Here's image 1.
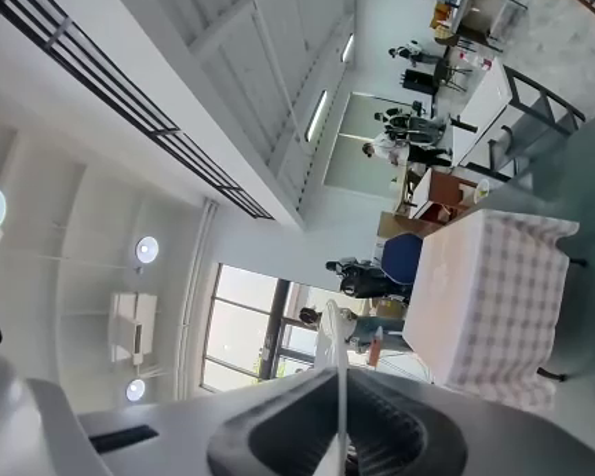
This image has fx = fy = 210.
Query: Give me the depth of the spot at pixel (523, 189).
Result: Approx. 91 centimeters
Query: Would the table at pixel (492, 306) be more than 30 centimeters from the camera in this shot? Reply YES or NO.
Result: YES
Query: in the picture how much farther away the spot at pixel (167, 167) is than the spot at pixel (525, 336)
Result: Approx. 324 centimeters
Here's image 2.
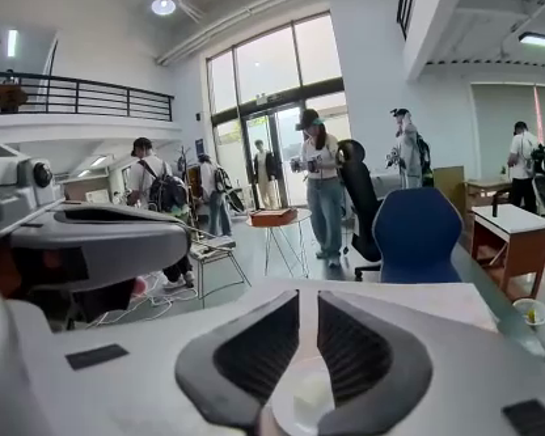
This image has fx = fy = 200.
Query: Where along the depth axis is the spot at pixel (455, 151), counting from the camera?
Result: Approx. 237 centimeters
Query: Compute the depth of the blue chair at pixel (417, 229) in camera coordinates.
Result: Approx. 81 centimeters
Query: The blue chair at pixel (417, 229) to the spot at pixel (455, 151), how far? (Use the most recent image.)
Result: Approx. 309 centimeters
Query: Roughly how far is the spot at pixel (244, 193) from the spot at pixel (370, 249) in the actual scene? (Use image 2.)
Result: Approx. 403 centimeters
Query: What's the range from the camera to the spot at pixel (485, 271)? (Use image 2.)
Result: Approx. 110 centimeters
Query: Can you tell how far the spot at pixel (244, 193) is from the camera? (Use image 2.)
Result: Approx. 492 centimeters
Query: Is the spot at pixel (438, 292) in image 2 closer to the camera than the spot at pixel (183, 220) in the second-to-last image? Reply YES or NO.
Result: YES
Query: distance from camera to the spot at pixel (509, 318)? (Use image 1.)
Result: Approx. 41 centimeters
